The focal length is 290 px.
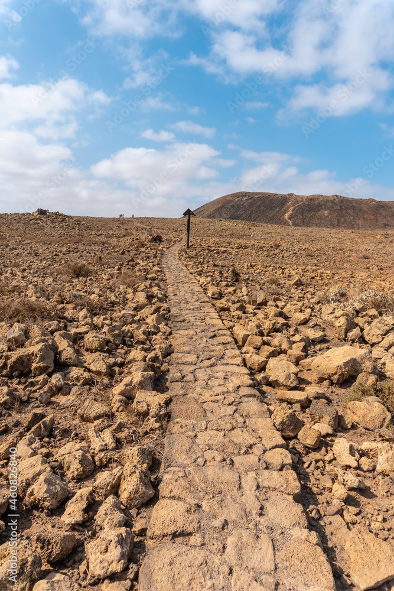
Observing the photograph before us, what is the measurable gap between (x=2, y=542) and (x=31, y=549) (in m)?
0.28

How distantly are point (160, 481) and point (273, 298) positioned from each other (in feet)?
19.9

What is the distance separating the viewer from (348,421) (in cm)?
342

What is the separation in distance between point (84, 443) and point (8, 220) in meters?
36.6

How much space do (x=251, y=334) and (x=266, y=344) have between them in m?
0.32

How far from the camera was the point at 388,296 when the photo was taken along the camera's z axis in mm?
6805

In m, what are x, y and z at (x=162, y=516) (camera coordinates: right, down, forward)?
(-0.27, 1.72, 2.29)

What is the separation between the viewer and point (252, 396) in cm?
389

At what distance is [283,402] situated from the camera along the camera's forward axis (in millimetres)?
3895

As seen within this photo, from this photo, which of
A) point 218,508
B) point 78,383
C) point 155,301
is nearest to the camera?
point 218,508

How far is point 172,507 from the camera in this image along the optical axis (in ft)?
7.75

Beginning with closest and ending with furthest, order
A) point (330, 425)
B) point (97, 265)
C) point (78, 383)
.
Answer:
1. point (330, 425)
2. point (78, 383)
3. point (97, 265)

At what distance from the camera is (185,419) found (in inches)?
134

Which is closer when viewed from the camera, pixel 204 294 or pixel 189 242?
pixel 204 294

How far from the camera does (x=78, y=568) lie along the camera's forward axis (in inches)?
77.1

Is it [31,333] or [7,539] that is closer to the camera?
[7,539]

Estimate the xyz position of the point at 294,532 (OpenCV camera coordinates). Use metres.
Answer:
(0.73, 1.78, 2.20)

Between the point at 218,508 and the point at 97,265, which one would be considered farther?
the point at 97,265

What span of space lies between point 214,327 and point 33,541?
4.60 meters

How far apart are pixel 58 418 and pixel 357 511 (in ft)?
10.1

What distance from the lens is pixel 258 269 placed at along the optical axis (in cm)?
1290

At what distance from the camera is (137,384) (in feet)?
12.6

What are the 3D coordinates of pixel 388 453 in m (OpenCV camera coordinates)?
(1.81, 1.50, 2.77)
